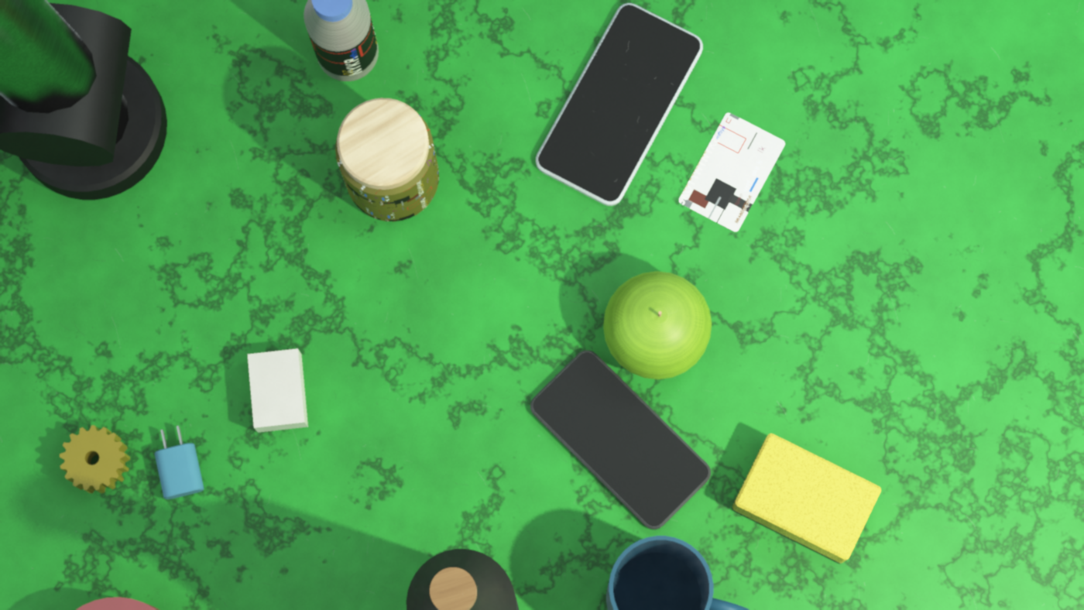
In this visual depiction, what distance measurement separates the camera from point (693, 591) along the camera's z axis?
174.9 centimetres

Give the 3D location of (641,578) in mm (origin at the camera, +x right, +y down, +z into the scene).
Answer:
(77, 212, 1751)

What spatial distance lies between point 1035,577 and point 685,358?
323 millimetres

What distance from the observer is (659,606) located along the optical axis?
1.75 metres

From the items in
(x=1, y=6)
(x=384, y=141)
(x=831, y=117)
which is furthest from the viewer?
(x=831, y=117)

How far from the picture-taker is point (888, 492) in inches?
69.56

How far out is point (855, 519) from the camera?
5.650 ft

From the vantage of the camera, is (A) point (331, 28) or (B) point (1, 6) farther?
(A) point (331, 28)

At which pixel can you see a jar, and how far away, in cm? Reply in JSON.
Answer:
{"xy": [387, 159], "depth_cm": 171.1}

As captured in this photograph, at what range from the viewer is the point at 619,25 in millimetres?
1837

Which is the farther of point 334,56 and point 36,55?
point 334,56

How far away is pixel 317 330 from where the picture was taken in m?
1.80

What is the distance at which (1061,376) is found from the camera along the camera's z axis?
178.4 cm

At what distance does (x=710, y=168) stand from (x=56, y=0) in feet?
1.82

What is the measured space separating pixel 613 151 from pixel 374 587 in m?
0.40

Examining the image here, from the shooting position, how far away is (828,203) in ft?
5.95

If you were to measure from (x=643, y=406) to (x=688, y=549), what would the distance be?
0.510ft

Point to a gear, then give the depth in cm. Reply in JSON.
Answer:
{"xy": [84, 454], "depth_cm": 175.7}

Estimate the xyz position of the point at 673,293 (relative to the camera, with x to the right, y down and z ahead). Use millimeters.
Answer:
(100, -9, 1725)
